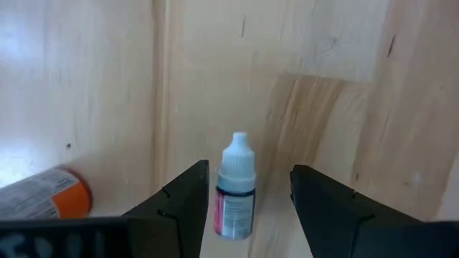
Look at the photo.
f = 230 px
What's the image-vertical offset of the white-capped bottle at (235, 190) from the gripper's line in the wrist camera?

0.4 centimetres down.

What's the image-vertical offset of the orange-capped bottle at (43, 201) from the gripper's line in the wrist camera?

1.0 centimetres down.

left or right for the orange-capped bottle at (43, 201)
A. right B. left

B

